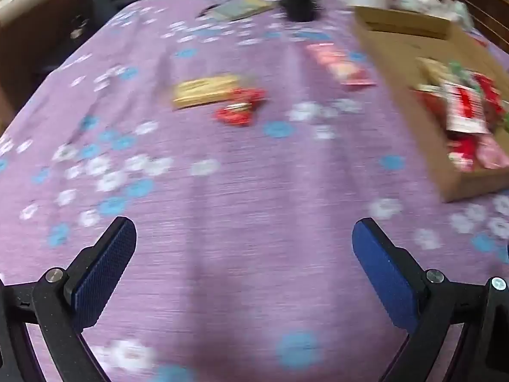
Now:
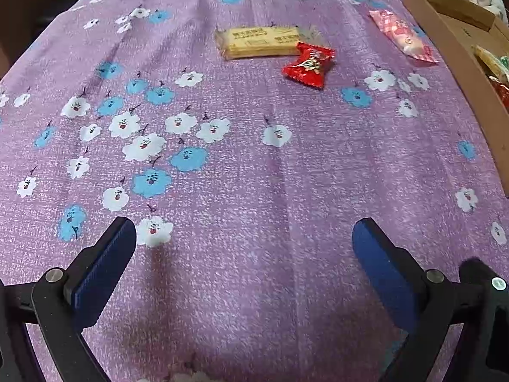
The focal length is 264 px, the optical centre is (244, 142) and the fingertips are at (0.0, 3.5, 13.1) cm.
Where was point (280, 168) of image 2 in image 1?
[203, 192]
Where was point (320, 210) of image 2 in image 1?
[231, 222]
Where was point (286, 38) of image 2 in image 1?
[223, 85]
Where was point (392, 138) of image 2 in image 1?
[304, 161]
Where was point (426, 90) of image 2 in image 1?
[352, 113]
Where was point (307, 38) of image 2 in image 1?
[243, 83]
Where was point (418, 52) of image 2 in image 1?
[351, 77]
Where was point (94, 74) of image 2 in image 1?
[78, 126]
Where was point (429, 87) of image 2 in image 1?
[357, 109]
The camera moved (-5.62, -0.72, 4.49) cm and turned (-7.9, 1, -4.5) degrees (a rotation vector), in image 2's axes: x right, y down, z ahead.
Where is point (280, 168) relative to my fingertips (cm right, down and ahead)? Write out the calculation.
Match in image 1: (203, 192)
Lens distortion: small
With the camera's turn undone = (203, 192) rotated by (7.9, -1, 4.5) degrees = (197, 152)
Parallax in x = 197 - 280 = -83 px
Pixels from centre = 197 - 244 = -47 px
Depth = (focal length * move right - pixels from centre * move ahead) / parallax = (264 * (-5.62) - (-47) * 4.49) / (-83) = (-1483.68 - (-211.03)) / (-83) = -1272.65 / (-83) = 15.3 cm
Right of the camera = (x - centre x) * depth / focal length = (280 - 244) * 15.3 / 264 = 2.1 cm
Down from the camera = (y - centre y) * depth / focal length = (168 - 142) * 15.3 / 264 = 1.5 cm
From the fingertips = (right, down, depth) - fingertips = (2.1, 1.5, 15.3) - (0.0, 3.5, 13.1) = (2.1, -2.0, 2.2) cm
Between the fingers? no
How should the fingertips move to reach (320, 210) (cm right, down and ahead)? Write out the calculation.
Match in image 1: (231, 222)
Lens distortion: small
With the camera's turn undone = (231, 222) rotated by (7.9, -1, 4.5) degrees = (222, 182)
Parallax in x = 222 - 320 = -98 px
Pixels from centre = 222 - 244 = -22 px
Depth = (focal length * move right - pixels from centre * move ahead) / parallax = (264 * (-5.62) - (-22) * 4.49) / (-98) = (-1483.68 - (-98.78)) / (-98) = -1384.9 / (-98) = 14.1 cm
Right of the camera ~ 4.3 cm
Down from the camera ~ 3.8 cm
From the fingertips = (right, down, depth) - fingertips = (4.3, 3.8, 14.1) - (0.0, 3.5, 13.1) = (4.3, 0.3, 1.0) cm
Between the fingers? maybe
